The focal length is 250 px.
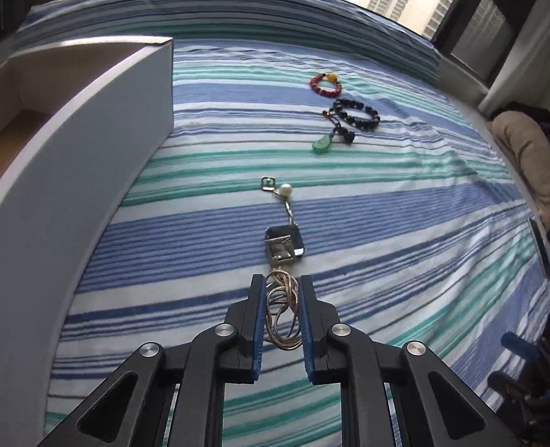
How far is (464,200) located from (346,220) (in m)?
0.23

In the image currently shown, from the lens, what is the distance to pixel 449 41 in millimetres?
592

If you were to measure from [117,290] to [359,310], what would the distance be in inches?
7.04

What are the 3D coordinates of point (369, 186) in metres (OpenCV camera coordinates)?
(0.101, -0.040, 0.249)

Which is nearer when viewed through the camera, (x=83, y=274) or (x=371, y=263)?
(x=83, y=274)

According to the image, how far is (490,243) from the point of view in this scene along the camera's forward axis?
0.870 ft

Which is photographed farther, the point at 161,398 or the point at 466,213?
the point at 466,213

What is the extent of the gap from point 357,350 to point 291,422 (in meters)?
0.11

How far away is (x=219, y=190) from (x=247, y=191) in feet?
0.08

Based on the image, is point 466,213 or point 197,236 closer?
point 197,236

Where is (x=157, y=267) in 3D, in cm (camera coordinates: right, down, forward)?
(-8.2, 3.1, 15.7)

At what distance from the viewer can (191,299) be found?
153 mm

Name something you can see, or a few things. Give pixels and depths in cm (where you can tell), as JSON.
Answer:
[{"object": "necklace", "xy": [282, 249]}, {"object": "white box", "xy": [83, 179], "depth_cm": 11.7}, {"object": "striped bedspread", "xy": [402, 235], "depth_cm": 22.4}]

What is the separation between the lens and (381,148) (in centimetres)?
29.4

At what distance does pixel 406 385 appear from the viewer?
55 millimetres

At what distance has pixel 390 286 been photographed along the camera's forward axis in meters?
0.19

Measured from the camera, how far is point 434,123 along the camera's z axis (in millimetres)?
410

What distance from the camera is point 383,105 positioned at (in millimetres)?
369
